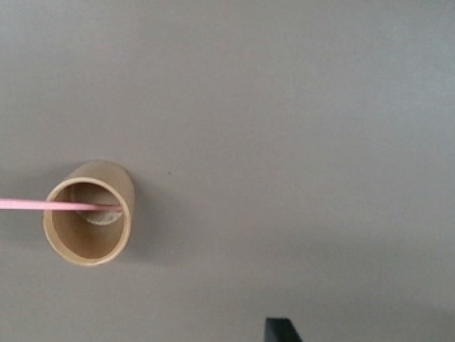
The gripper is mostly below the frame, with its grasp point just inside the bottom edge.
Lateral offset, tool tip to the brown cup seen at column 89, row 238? Left: 5.3 cm
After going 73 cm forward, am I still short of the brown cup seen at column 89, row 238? No
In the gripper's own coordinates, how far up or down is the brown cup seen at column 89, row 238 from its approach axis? Down: 7.6 cm
